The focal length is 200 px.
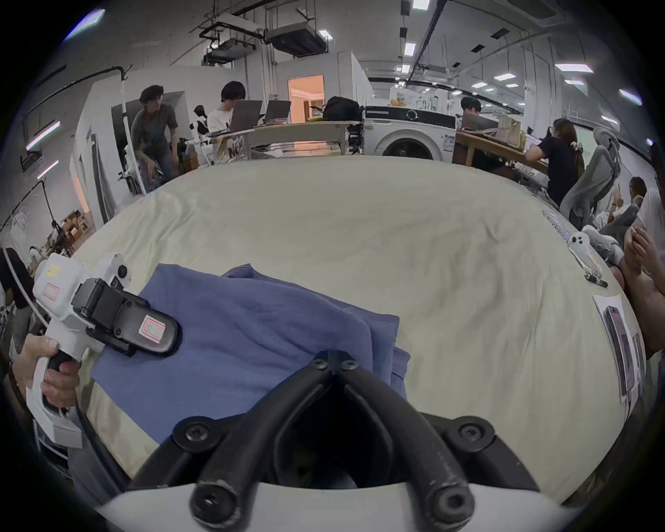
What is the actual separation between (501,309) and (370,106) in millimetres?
1297

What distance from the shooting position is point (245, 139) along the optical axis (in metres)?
1.149

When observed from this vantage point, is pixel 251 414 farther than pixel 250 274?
No

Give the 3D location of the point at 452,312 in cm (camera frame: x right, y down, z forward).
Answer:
(11.3, 4.3, 15.9)

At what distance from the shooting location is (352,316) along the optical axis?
16.5 cm

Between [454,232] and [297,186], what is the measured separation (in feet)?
1.128

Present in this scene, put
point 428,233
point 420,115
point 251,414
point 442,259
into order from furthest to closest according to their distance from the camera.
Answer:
point 420,115, point 428,233, point 442,259, point 251,414

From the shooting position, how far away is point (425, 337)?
0.146 metres

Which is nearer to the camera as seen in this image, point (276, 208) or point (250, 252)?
point (250, 252)

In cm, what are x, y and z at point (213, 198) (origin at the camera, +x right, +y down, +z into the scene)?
(-30.7, -17.4, 42.9)

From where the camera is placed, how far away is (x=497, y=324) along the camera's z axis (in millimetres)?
141

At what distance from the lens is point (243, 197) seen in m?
0.405

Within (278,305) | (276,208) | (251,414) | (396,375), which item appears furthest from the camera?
(276,208)

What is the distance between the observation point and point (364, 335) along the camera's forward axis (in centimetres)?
15.6

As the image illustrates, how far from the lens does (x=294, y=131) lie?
3.283ft

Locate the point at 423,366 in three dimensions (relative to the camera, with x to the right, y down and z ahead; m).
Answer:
(0.070, 0.077, 0.128)

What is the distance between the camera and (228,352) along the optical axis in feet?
0.566

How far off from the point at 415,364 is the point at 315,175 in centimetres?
50.8

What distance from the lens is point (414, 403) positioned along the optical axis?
0.358 ft

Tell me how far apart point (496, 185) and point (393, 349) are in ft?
2.497

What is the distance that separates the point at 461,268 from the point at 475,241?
82 millimetres

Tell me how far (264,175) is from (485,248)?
60.0cm

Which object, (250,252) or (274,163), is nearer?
(250,252)
